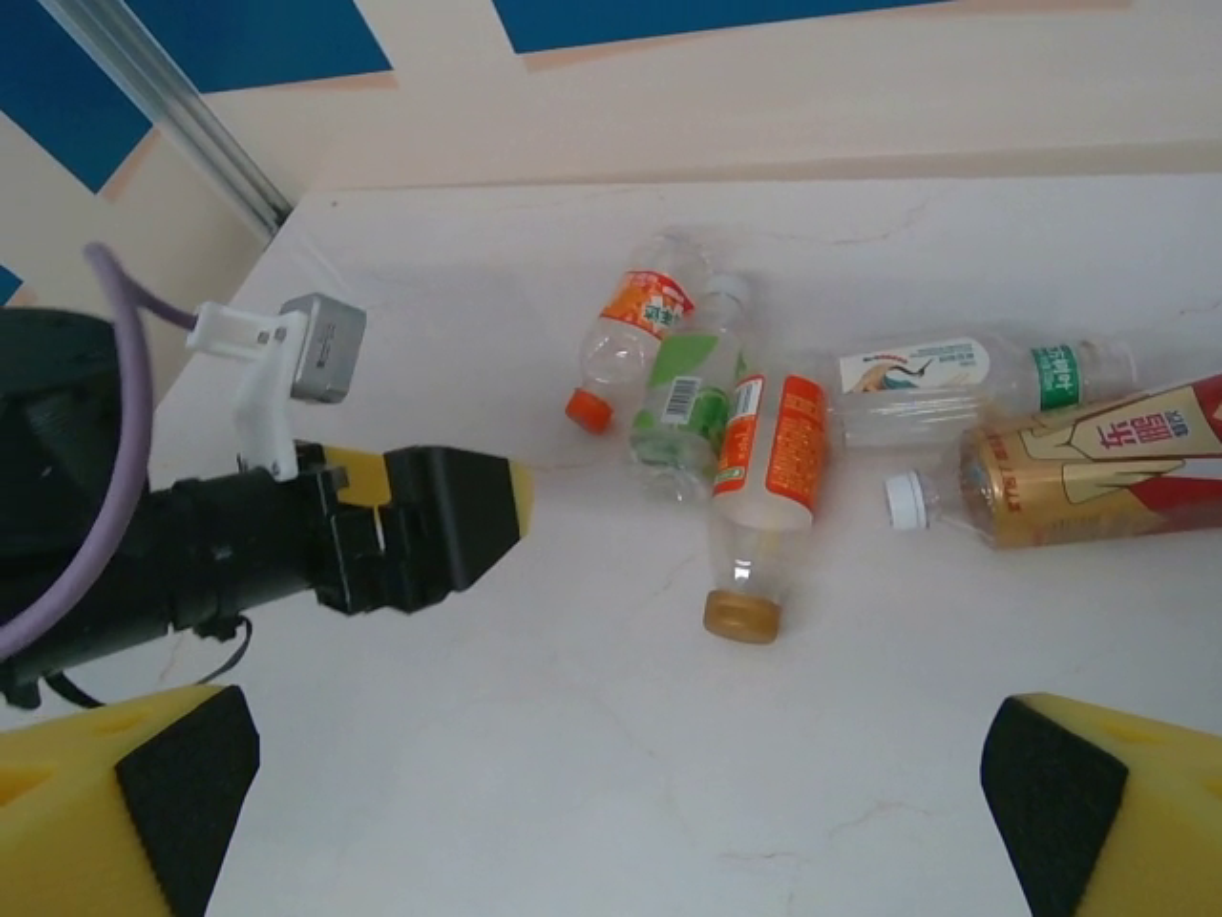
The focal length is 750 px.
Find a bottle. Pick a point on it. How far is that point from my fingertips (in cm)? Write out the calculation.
Where the fingertips would meet: at (618, 727), depth: about 9.4 cm
Bottle: at (669, 266), depth: about 51.8 cm
Ahead = object depth - fingertip depth = 51.8 - 9.4 = 42.4 cm
Right of the fingertips: about 4.1 cm
Down from the fingertips: about -16.6 cm
Total distance = sqrt(ahead^2 + right^2 + down^2) = sqrt(42.4^2 + 4.1^2 + (-16.6)^2) = 45.7 cm
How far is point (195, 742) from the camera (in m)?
0.083
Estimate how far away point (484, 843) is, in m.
0.411
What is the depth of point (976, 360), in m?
0.402
